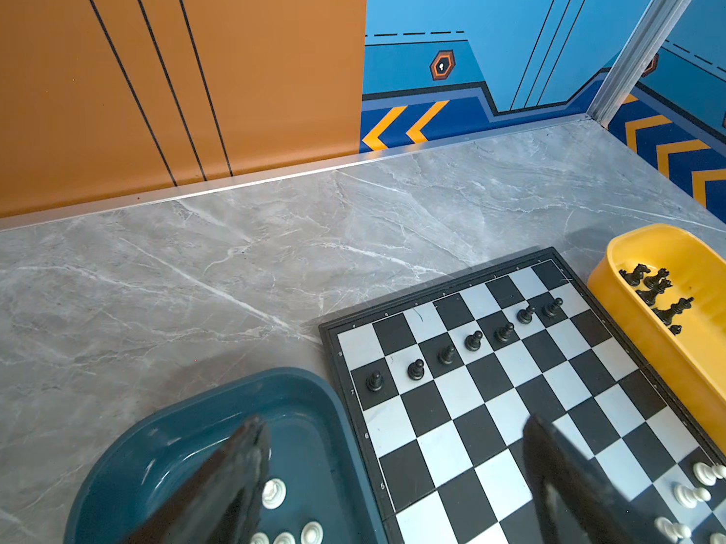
Operator: If this photo were rotated 180 degrees, would the blue tray at 156,455 end up right of centre?
1) no 2) yes
Robot: 2)
Operator: Hooking the blue tray at 156,455 and towing it leftward across the picture would take it which way, away from the centre or toward the centre?
1) toward the centre 2) away from the centre
Robot: 2)
Operator: Should someone push the white pawn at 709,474 rightward, as the camera sees it, to bring it within the gripper's reach?
1) no 2) yes
Robot: 1)
